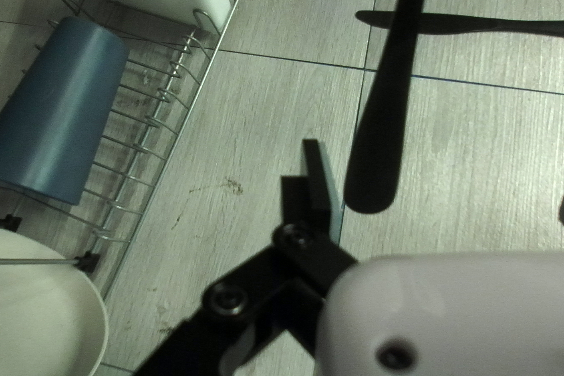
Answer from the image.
Tell me how long the blue cup @ (35,152) is, end to end. (Unit: centimetres) Answer: 15.1 centimetres
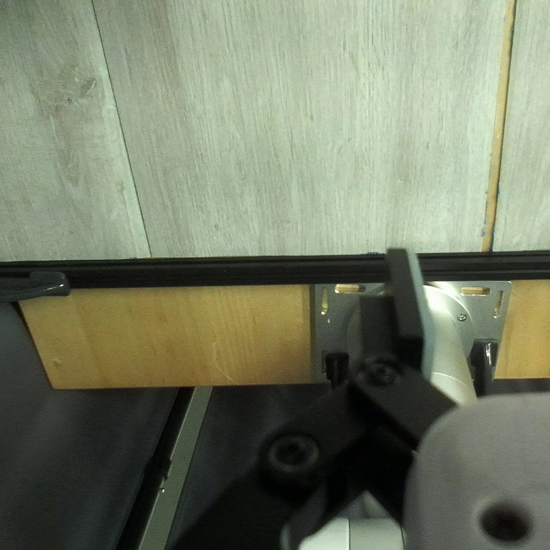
Tell me how long the wooden strip @ (203,335) is, end to end. (Unit: centimetres) Answer: 28.4 centimetres
